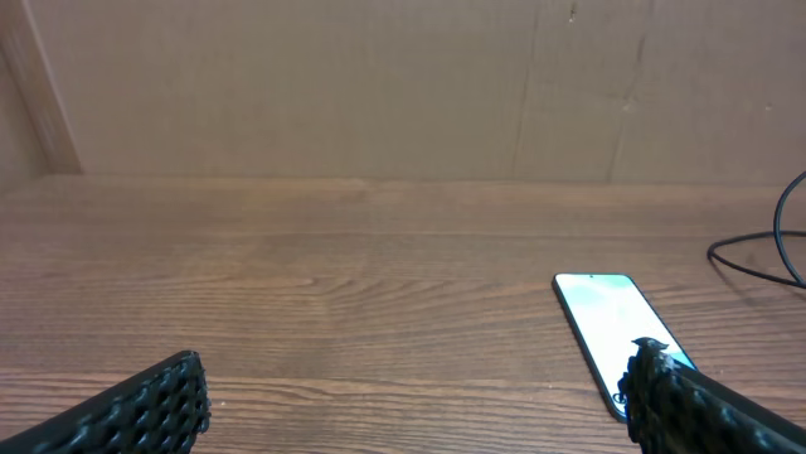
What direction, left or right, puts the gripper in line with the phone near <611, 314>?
right
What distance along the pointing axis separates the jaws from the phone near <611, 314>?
21.3 centimetres
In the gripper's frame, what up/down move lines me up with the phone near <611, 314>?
down: 15.0 centimetres
